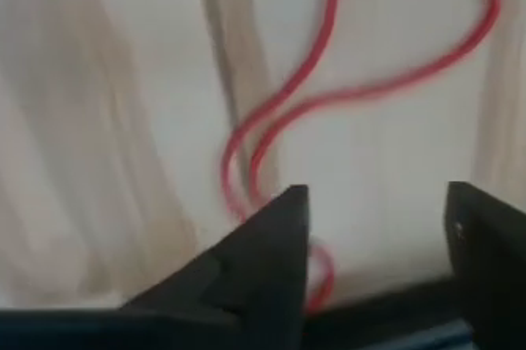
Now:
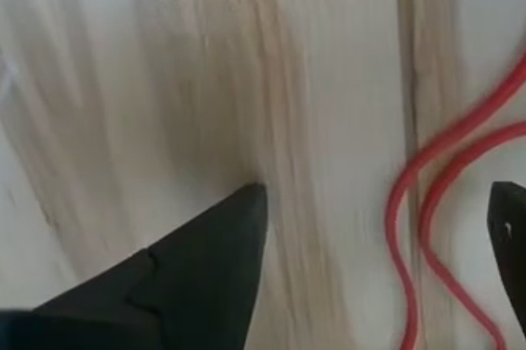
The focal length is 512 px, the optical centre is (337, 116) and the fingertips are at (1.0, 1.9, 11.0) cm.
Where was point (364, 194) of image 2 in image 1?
[201, 159]
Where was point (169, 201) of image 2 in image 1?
[38, 169]
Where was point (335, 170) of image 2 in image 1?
[176, 143]
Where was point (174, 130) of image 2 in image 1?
[31, 112]
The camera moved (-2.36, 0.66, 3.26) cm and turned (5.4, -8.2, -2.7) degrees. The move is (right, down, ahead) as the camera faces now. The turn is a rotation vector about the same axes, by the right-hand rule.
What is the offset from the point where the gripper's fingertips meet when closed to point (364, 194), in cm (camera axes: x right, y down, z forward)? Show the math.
In image 1: (201, 159)
Lens distortion: small
With the camera's turn undone = (201, 159) rotated by (-5.4, 8.2, 2.7) degrees = (273, 202)
Parallax in x = 273 - 364 = -91 px
Pixels from centre = 273 - 337 = -64 px
Depth = (focal length * move right - pixels from centre * move ahead) / parallax = (512 * (-2.36) - (-64) * 3.26) / (-91) = (-1208.32 - (-208.64)) / (-91) = -999.68 / (-91) = 11.0 cm
Right of the camera = (x - centre x) * depth / focal length = (364 - 337) * 11.0 / 512 = 0.6 cm
Down from the camera = (y - centre y) * depth / focal length = (194 - 116) * 11.0 / 512 = 1.7 cm
Offset = (right, down, depth) - fingertips = (0.6, 1.7, 11.0) - (1.0, 1.9, 11.0) = (-0.4, -0.2, 0.0) cm
Is that point where the fingertips would close? yes
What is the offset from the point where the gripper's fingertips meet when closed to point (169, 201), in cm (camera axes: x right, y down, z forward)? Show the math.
In image 1: (38, 169)
Lens distortion: small
With the camera's turn undone = (38, 169) rotated by (-5.4, 8.2, 2.7) degrees = (123, 201)
Parallax in x = 123 - 169 = -46 px
Pixels from centre = 123 - 337 = -214 px
Depth = (focal length * move right - pixels from centre * move ahead) / parallax = (512 * (-2.36) - (-214) * 3.26) / (-46) = (-1208.32 - (-697.64)) / (-46) = -510.68 / (-46) = 11.1 cm
Right of the camera = (x - centre x) * depth / focal length = (169 - 337) * 11.1 / 512 = -3.6 cm
Down from the camera = (y - centre y) * depth / focal length = (201 - 116) * 11.1 / 512 = 1.8 cm
Offset = (right, down, depth) - fingertips = (-3.6, 1.8, 11.1) - (1.0, 1.9, 11.0) = (-4.6, -0.1, 0.1) cm
Is that point where the fingertips would close? maybe
